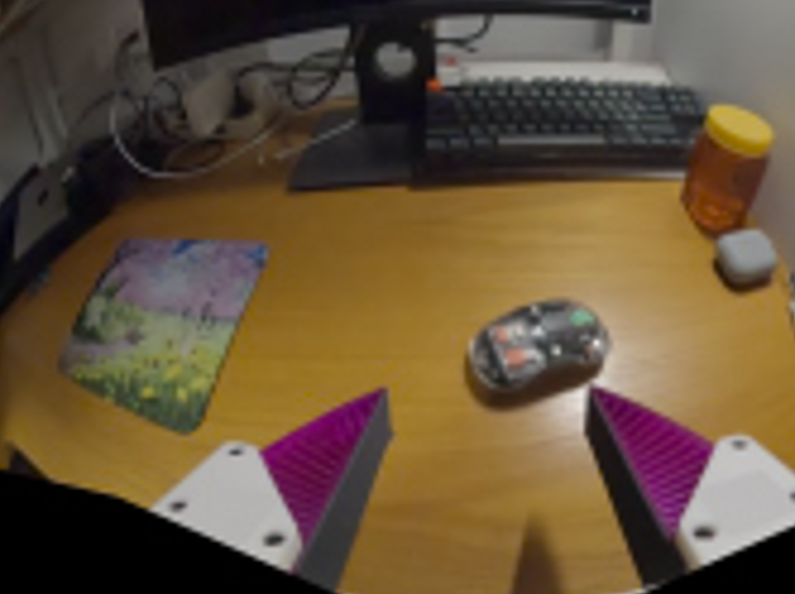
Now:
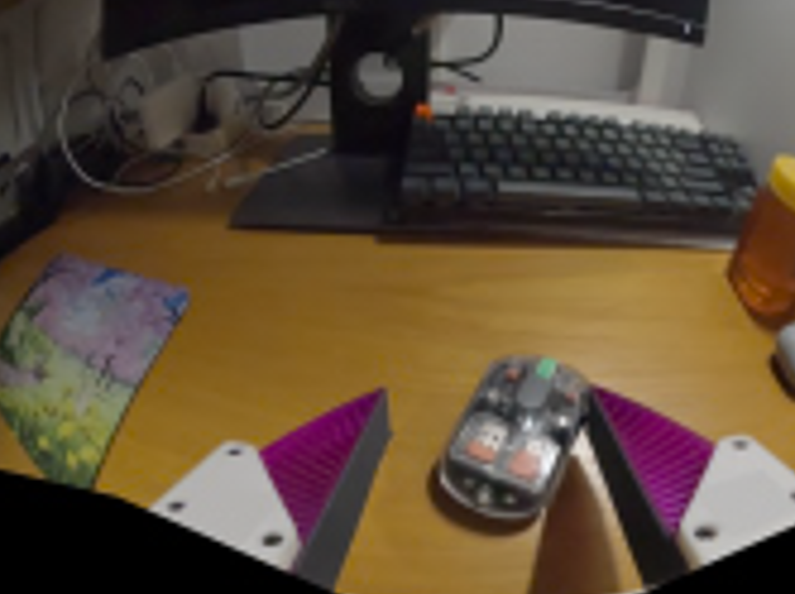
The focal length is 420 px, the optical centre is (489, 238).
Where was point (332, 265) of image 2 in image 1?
[379, 210]
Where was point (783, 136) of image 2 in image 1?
[728, 83]
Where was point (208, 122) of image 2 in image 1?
[244, 107]
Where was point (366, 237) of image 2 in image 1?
[400, 187]
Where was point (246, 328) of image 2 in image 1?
[321, 262]
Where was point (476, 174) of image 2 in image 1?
[481, 133]
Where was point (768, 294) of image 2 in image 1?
[716, 213]
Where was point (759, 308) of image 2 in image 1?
[708, 224]
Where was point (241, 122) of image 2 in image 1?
[274, 104]
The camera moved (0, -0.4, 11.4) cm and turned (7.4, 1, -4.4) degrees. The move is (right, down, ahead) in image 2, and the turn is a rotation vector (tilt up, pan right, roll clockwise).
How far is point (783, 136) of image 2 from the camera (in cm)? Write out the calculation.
Same point in image 1: (728, 83)
Lens distortion: too large to triangulate
Depth ≈ 33.7 cm
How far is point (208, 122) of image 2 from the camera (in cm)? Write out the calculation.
Same point in image 1: (244, 107)
Lens distortion: too large to triangulate
Depth ≈ 46.1 cm
